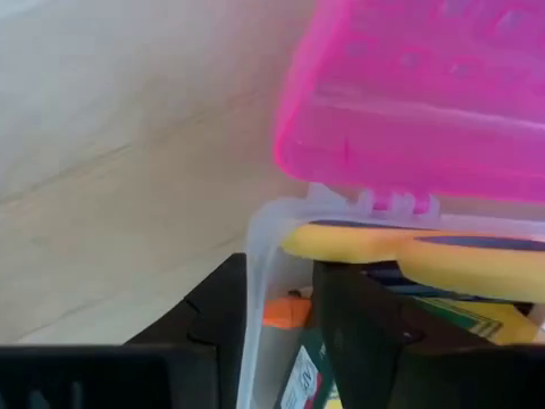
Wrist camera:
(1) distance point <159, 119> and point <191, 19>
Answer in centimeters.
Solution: 3.2 centimeters
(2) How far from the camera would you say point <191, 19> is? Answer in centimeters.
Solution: 11.2 centimeters
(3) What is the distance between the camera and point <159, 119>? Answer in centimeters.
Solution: 11.7 centimeters
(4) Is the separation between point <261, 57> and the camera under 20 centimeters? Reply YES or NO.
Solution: YES
